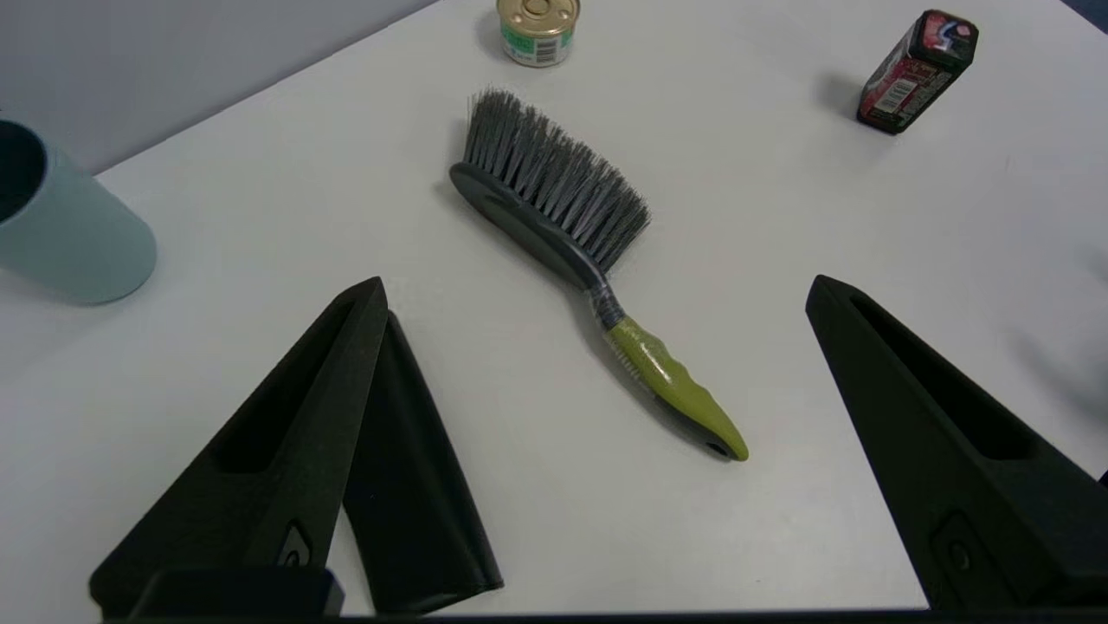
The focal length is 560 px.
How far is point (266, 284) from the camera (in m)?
0.387
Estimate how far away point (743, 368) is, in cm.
37.9
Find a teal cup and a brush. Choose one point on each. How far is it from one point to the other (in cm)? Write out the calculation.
Teal cup: pixel (69, 235), depth: about 31.5 cm
Brush: pixel (562, 216), depth: about 37.6 cm
Difference in the image plane: about 28.1 cm
Depth difference = 37.6 - 31.5 = 6.1 cm
Straight-line distance = sqrt(difference in the image plane^2 + depth difference^2) = sqrt(28.1^2 + 6.1^2) = 28.8 cm
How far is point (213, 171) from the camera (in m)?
0.416
